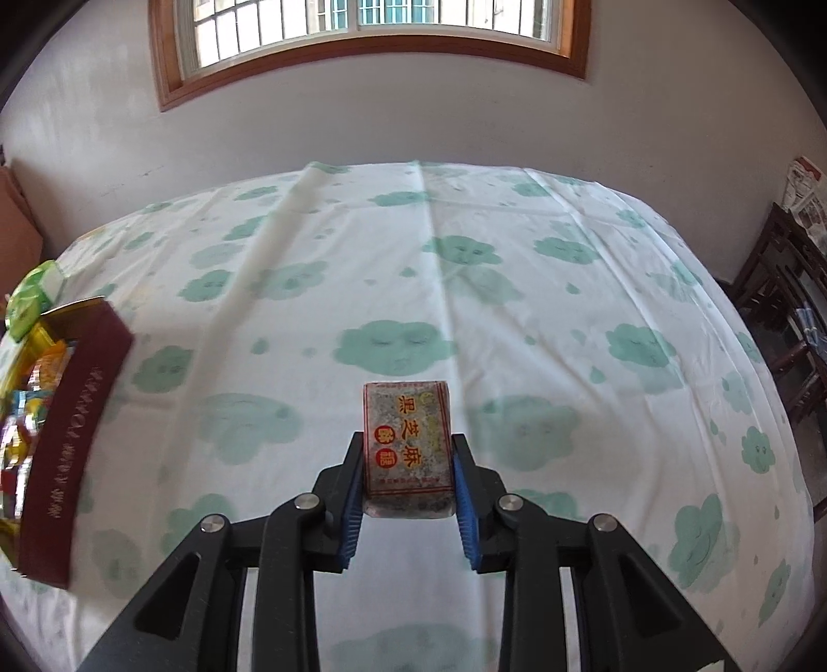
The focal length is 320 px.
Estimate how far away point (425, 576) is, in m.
0.116
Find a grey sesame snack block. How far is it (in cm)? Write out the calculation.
Position in the image: (407, 440)
Edge pixels: (363, 449), (451, 449)
Size in the image = 451 − 363 = 88 px
True size ≈ 3.0 cm
Depth = focal length × true size ÷ size in the image = 320 × 3.0 ÷ 88 = 10.9 cm
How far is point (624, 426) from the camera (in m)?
0.157
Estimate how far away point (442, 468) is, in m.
0.101
